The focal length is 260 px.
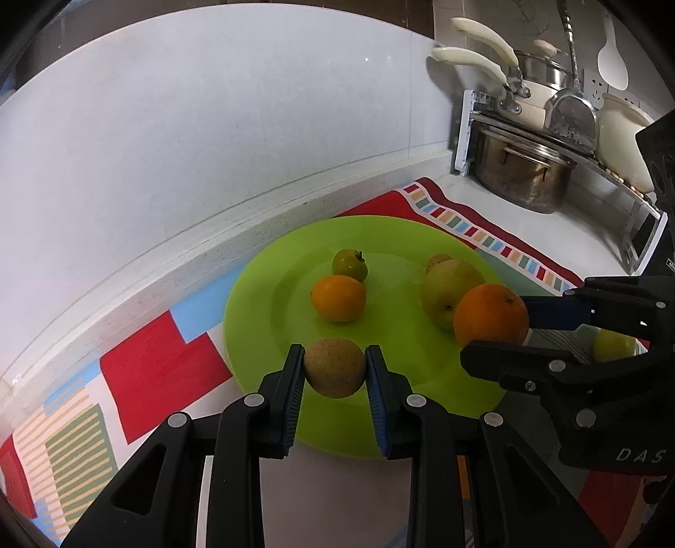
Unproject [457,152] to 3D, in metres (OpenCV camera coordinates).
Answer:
(0.214, -0.234, 0.373)

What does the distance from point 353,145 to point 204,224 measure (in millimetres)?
180

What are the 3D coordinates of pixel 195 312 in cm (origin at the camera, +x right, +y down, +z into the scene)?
(-11.4, 2.2, 19.0)

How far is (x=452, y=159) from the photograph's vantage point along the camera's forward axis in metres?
0.40

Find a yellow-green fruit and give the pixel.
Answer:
(614, 346)

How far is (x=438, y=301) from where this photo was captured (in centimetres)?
15.5

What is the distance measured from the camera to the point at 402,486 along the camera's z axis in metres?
0.11

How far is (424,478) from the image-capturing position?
4.7 centimetres

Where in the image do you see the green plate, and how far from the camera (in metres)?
(253, 304), 0.185 metres

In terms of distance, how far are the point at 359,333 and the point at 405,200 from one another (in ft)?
0.64

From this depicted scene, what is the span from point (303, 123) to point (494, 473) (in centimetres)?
26.6

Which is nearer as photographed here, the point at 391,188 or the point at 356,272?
the point at 356,272

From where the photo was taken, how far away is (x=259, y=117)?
0.18 metres

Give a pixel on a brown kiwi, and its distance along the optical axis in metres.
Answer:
(334, 367), 0.099 metres

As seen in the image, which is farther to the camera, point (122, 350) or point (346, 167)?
point (346, 167)

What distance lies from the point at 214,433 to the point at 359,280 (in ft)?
0.51

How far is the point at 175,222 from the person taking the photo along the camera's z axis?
0.18m

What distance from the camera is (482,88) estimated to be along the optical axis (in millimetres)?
375

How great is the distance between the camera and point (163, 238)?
17.6cm

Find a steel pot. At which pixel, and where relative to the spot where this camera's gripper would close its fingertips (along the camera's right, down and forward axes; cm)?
(519, 173), offset (28.7, -21.0, 16.8)

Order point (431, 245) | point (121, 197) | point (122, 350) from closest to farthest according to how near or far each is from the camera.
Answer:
point (121, 197) → point (122, 350) → point (431, 245)
